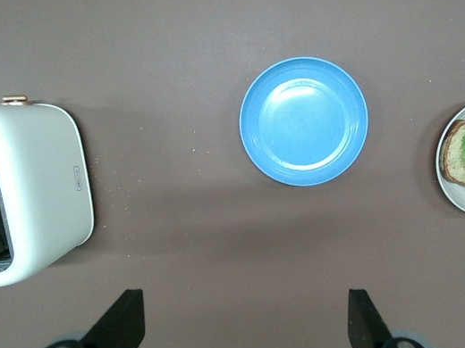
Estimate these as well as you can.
Suppose the robot wants the blue plate at x=303, y=123 to leave its view as fast as possible. Should it rotate the camera left or right? -> Left.
Suppose the left side of the image were blacked out. Would the blue plate at x=303, y=123 be hidden? -> No.
The toaster at x=37, y=214 sits toward which compass direction, east or west, if this photo was taken with the camera level and looking south? -> East.
